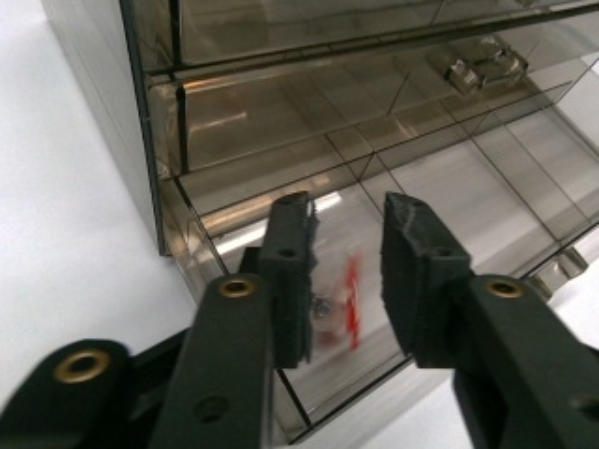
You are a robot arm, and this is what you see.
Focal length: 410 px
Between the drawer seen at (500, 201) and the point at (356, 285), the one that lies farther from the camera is the drawer seen at (500, 201).
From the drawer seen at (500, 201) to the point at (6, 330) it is 7.4 inches.
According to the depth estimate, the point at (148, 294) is 5.1 inches from the camera.
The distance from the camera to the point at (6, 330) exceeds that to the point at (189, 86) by 1.3 inches.
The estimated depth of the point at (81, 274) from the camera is 5.1 inches.
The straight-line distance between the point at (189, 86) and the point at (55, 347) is 3.3 inches.
